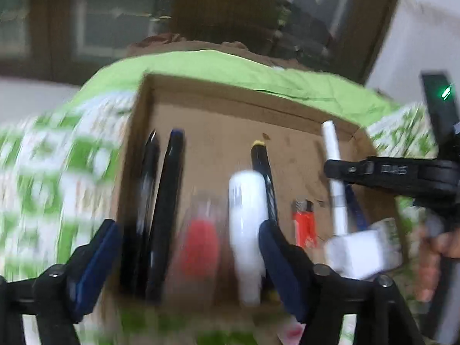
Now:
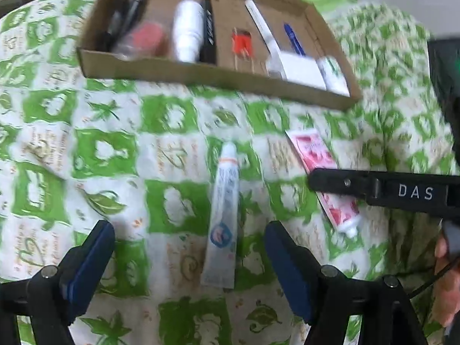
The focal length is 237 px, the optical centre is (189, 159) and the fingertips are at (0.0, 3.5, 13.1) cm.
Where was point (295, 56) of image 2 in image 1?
[361, 235]
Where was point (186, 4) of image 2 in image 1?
[246, 178]
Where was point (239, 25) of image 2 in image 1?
[298, 186]
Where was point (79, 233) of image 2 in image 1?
out of view
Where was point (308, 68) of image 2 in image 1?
[370, 247]
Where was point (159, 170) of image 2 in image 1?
out of view
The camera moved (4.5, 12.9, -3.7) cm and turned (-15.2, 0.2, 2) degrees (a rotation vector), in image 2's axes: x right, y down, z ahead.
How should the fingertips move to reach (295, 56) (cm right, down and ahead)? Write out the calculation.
In image 1: (361, 235)
Lens distortion: too large to triangulate
Estimated depth ≈ 21.7 cm
Right of the camera ≈ 11.4 cm
Down from the camera ≈ -11.0 cm
Offset = (right, down, depth) - fingertips = (11.4, -11.0, 21.7) - (0.0, 3.5, 13.1) = (11.4, -14.5, 8.6) cm
Between the fingers? no
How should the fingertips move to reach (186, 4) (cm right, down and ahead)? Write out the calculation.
In image 1: (246, 178)
Lens distortion: too large to triangulate
Estimated depth ≈ 20.7 cm
Right of the camera ≈ -0.3 cm
Down from the camera ≈ -16.1 cm
Offset = (right, down, depth) - fingertips = (-0.3, -16.1, 20.7) - (0.0, 3.5, 13.1) = (-0.3, -19.6, 7.6) cm
Between the fingers? no
